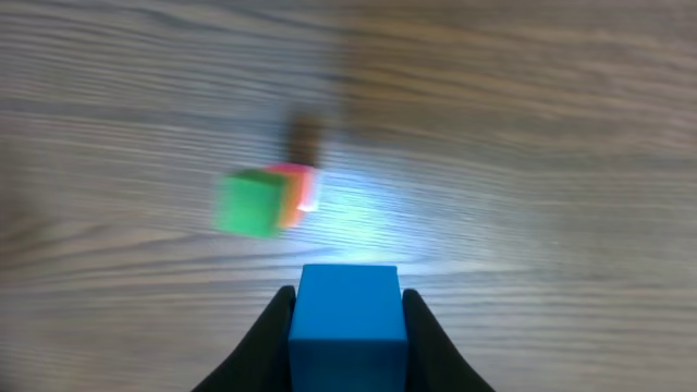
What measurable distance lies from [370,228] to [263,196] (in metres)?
0.123

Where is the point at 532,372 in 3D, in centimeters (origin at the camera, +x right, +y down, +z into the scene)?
(14.9, 13.9, 28.5)

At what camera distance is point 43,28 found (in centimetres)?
25.5

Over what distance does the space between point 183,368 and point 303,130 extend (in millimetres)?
231

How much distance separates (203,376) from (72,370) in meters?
0.120

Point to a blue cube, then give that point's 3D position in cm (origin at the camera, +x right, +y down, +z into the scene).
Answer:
(349, 323), at (0.0, 2.7, 7.7)

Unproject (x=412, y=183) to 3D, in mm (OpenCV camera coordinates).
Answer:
(47, -12, 258)

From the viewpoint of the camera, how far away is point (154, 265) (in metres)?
0.287

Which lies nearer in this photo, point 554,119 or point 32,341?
point 554,119

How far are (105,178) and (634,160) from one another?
38.8 centimetres

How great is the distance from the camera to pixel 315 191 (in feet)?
0.868

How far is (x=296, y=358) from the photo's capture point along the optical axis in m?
0.067

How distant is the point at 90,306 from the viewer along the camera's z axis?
0.299 meters

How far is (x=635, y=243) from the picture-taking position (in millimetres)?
257

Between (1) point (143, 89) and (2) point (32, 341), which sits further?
(2) point (32, 341)

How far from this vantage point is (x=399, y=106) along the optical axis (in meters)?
0.248

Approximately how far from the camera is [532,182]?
25.2 cm
